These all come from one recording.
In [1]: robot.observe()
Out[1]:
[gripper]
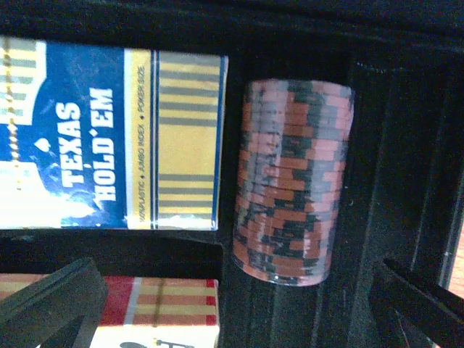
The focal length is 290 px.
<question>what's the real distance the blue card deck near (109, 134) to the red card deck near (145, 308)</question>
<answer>As the crow flies, the blue card deck near (109, 134) to the red card deck near (145, 308) is 2.4 inches.</answer>
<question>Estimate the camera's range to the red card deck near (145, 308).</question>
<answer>Looking through the camera, the red card deck near (145, 308) is about 3.9 inches away.</answer>
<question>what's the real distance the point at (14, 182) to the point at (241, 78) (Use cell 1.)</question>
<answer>distance from the point at (14, 182) to the point at (241, 78) is roughly 3.4 inches</answer>
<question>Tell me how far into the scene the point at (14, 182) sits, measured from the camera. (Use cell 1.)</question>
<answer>In camera coordinates, the point at (14, 182) has a depth of 3.8 inches.</answer>
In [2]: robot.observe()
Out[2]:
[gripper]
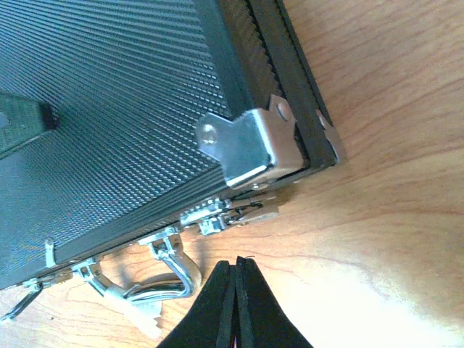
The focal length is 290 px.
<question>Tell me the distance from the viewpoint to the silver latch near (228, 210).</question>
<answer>From the viewpoint of this photo, the silver latch near (228, 210) is 4.0 inches away.</answer>
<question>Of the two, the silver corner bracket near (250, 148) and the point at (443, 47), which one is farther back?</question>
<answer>In terms of distance to the camera, between the silver corner bracket near (250, 148) and the point at (443, 47) the larger belongs to the point at (443, 47).</answer>
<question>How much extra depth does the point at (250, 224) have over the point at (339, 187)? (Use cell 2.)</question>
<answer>With the point at (339, 187) set to zero depth, the point at (250, 224) sits at 1.1 inches.</answer>
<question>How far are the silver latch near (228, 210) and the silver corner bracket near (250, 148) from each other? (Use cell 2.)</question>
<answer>Taking depth into account, the silver latch near (228, 210) and the silver corner bracket near (250, 148) are 1.5 inches apart.</answer>
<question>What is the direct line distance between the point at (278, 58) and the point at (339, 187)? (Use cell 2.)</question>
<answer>The point at (339, 187) lies at a distance from the point at (278, 58) of about 2.3 inches.</answer>
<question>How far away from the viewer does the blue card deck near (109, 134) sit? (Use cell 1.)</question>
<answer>Relative to the camera, the blue card deck near (109, 134) sits at a depth of 3.8 inches.</answer>
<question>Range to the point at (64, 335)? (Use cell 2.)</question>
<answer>From the lens, the point at (64, 335) is about 11.9 inches away.</answer>
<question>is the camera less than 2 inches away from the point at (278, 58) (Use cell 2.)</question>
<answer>No.</answer>
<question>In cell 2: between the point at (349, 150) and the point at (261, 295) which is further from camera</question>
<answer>Of the point at (349, 150) and the point at (261, 295), the one farther from the camera is the point at (349, 150).</answer>
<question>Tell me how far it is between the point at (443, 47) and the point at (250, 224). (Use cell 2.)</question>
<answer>The actual distance between the point at (443, 47) and the point at (250, 224) is close to 4.2 inches.</answer>
